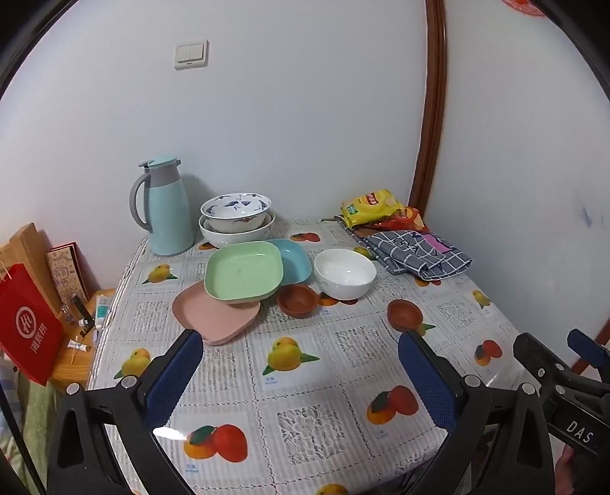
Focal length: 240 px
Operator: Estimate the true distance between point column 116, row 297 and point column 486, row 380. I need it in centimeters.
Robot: 74.7 cm
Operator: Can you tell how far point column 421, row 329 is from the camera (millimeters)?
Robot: 389 mm
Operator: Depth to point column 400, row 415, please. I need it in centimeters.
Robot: 25.5 cm
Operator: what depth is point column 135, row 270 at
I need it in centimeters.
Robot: 46.1 cm
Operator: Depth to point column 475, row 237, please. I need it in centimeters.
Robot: 60.1 cm
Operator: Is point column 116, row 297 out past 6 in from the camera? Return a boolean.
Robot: true
